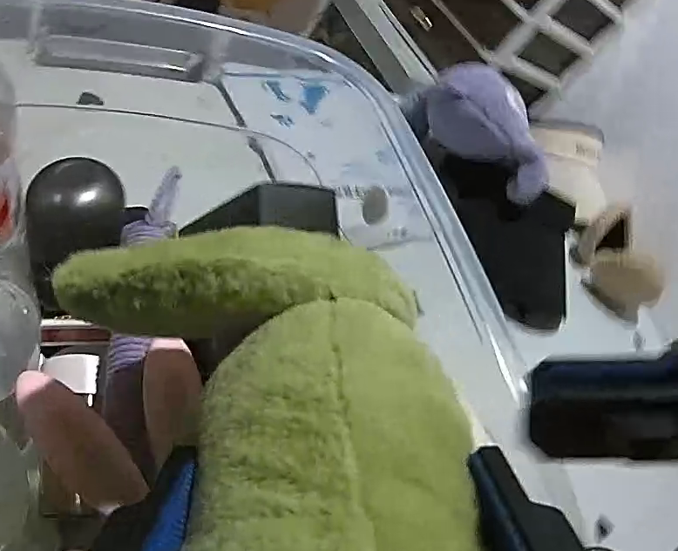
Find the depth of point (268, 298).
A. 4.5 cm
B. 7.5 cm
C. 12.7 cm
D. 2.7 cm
C.
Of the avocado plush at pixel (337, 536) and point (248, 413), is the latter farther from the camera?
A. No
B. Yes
B.
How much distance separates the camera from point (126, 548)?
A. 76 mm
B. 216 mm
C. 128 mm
A.
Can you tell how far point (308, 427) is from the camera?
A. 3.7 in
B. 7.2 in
A.
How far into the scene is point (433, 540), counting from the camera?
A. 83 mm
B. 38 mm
A.
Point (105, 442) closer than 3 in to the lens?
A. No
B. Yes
A.
